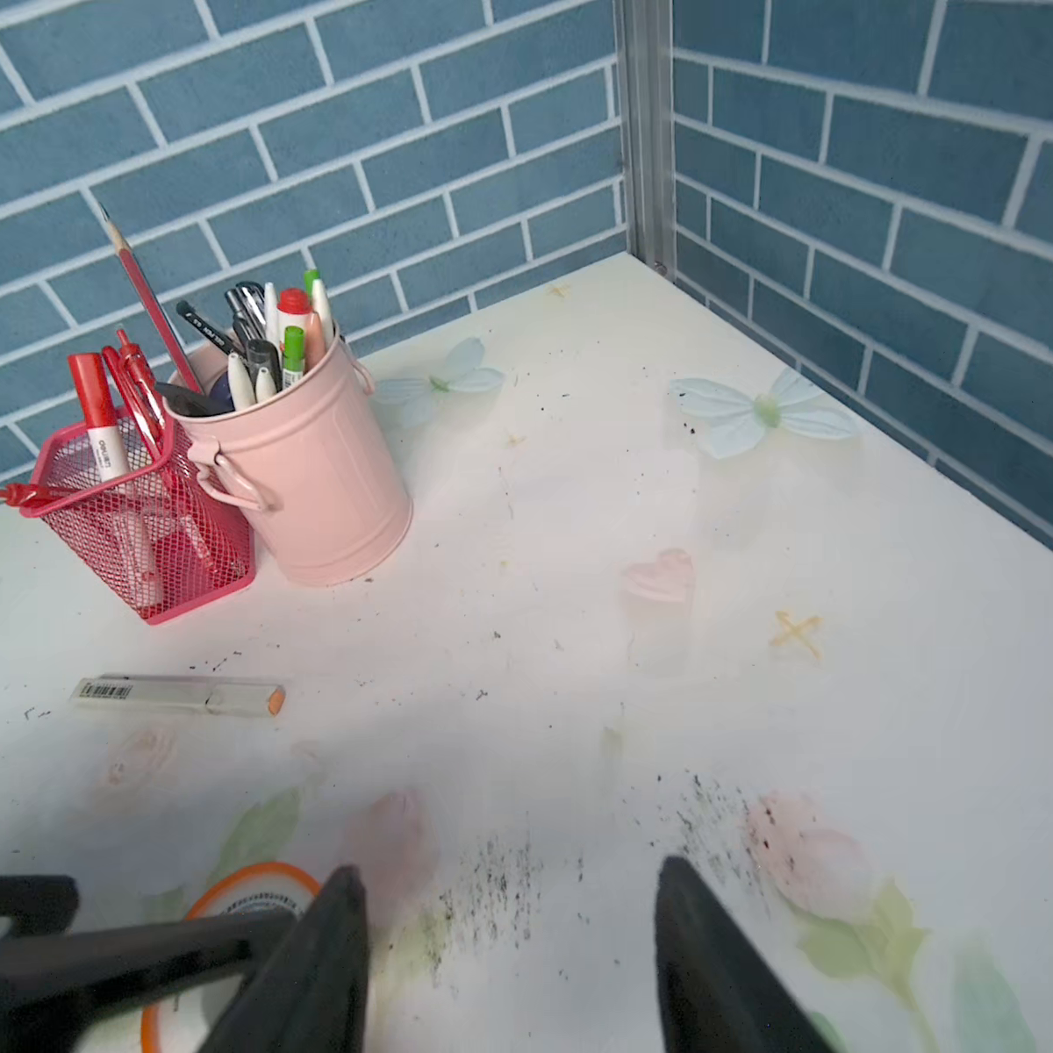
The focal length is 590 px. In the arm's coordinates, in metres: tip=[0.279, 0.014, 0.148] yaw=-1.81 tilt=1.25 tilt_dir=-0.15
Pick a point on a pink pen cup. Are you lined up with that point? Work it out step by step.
Pink pen cup: pixel (303, 458)
Spot straight below the gripper: (605, 1028)
Error right in the picture ≈ -0.117 m
Error up in the picture ≈ 0.208 m
Picture right, in the arm's axes = (cos(yaw), sin(yaw)) = (cos(-1.81), sin(-1.81)) = (-0.237, -0.972)
Picture up, in the arm's axes = (-sin(yaw), cos(yaw)) = (0.972, -0.237)
Move = error right * picture right + error up * picture up = -0.117 * (-0.237, -0.972) + 0.208 * (0.972, -0.237) = (0.230, 0.064) m
Target = tip + move = (0.279, 0.014) + (0.230, 0.064) = (0.509, 0.078) m
Length of the move = sqrt(0.230^2 + 0.064^2) = 0.239 m
Lined up (within 0.02 m)? 0.239 >= 0.02, so no
